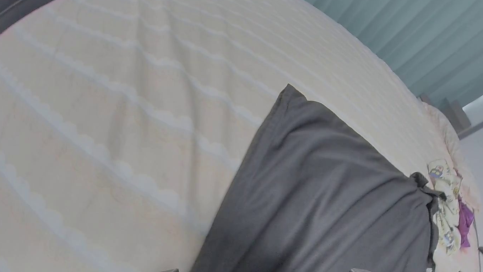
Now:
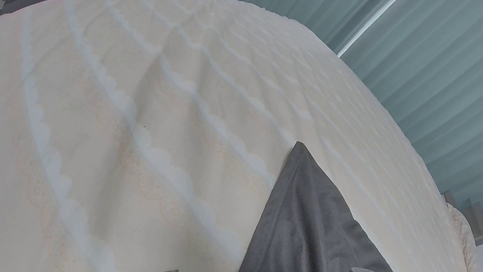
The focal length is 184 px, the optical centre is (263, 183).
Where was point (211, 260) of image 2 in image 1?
[205, 98]
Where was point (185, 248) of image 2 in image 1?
[190, 94]
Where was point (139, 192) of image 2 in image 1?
[158, 77]
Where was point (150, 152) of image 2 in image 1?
[158, 61]
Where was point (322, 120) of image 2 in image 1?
[266, 33]
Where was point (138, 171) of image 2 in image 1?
[155, 69]
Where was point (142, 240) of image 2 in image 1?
[166, 94]
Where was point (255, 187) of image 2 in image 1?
[223, 68]
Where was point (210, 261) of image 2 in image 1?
[205, 99]
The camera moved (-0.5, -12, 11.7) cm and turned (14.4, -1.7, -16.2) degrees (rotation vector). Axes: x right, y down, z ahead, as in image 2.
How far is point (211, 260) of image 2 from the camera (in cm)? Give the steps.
In image 1: (205, 98)
Lens distortion: too large to triangulate
Estimated depth: about 12.3 cm
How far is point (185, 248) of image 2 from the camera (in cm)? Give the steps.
In image 1: (190, 94)
Lens distortion: too large to triangulate
Estimated depth: about 11.6 cm
